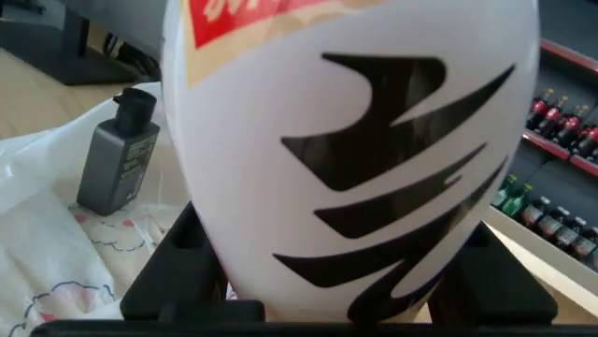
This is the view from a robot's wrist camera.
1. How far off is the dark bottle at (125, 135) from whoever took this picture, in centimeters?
30.2 centimeters
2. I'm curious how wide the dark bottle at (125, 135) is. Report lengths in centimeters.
6.0 centimeters
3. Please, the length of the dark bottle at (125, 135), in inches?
5.6 inches
